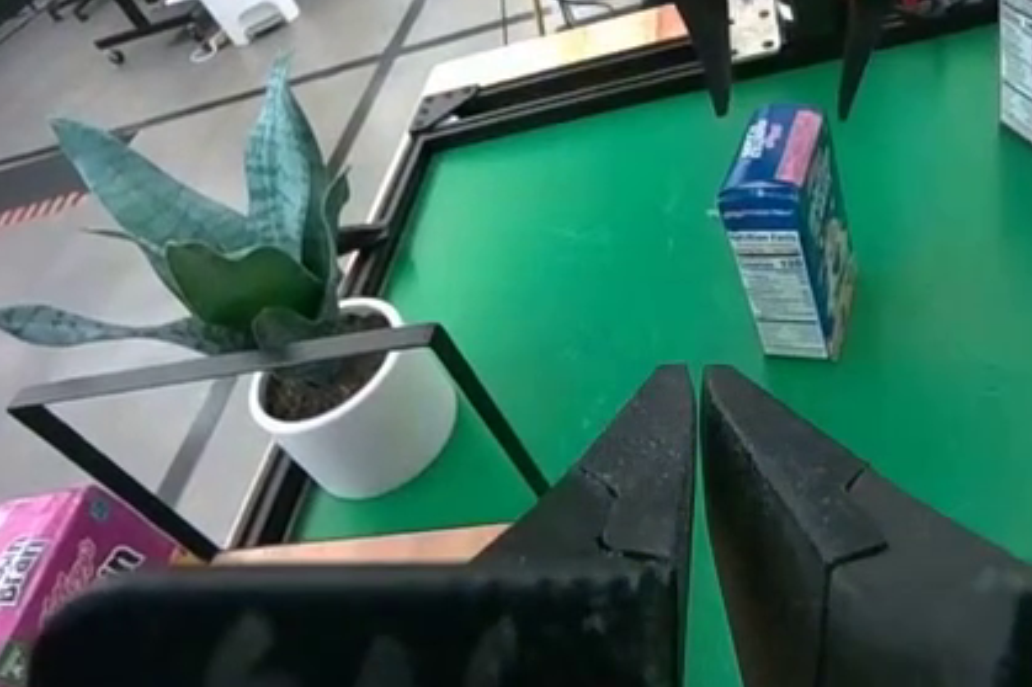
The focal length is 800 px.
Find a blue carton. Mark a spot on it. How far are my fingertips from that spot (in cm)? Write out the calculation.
Where the fingertips would meet: pixel (696, 398), depth ≈ 11.0 cm
Blue carton: pixel (782, 205), depth ≈ 36.8 cm
Ahead = object depth - fingertip depth = 36.8 - 11.0 = 25.8 cm
Right of the fingertips ≈ 6.3 cm
Down from the fingertips ≈ -4.4 cm
Distance = sqrt(ahead^2 + right^2 + down^2) = sqrt(25.8^2 + 6.3^2 + (-4.4)^2) = 26.9 cm
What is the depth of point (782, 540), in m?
0.067
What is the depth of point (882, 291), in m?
0.465
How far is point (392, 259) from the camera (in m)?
0.634
